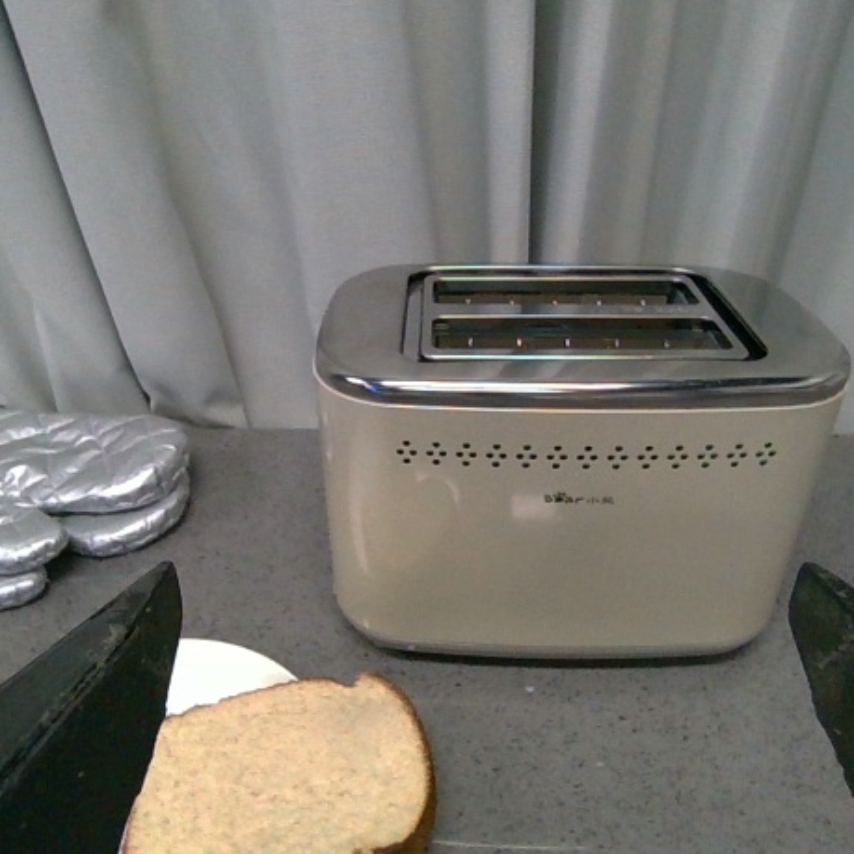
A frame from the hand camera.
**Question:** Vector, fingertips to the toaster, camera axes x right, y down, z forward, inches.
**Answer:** 2.5, -0.2, 9.0

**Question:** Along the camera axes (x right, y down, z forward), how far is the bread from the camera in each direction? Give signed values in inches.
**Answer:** -2.0, 6.2, 13.1

